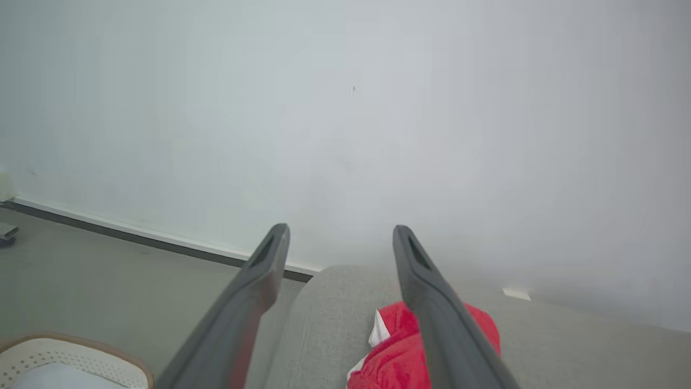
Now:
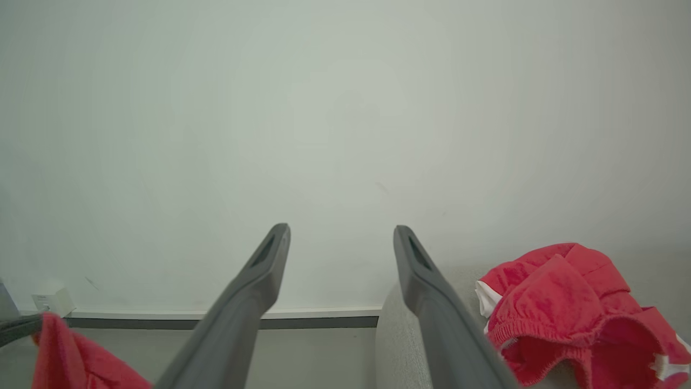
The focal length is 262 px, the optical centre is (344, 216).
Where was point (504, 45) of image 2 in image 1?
[525, 49]
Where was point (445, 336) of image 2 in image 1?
on the gripper
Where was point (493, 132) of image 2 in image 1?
[476, 143]
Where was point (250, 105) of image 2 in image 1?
[216, 28]
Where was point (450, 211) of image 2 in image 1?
[407, 206]
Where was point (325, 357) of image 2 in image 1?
hidden
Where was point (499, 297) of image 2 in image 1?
[387, 335]
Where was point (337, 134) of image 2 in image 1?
[310, 93]
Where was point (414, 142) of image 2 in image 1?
[391, 127]
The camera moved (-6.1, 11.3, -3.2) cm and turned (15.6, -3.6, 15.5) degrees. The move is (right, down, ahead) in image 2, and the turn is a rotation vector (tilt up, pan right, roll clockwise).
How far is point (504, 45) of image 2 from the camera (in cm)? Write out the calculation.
In image 1: (525, 49)
Lens distortion: too large to triangulate
Depth by eye ≈ 51.9 cm
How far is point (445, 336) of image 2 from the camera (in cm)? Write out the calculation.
In image 1: it moves with the camera, so can't triangulate
Depth by eye ≈ 6.3 cm
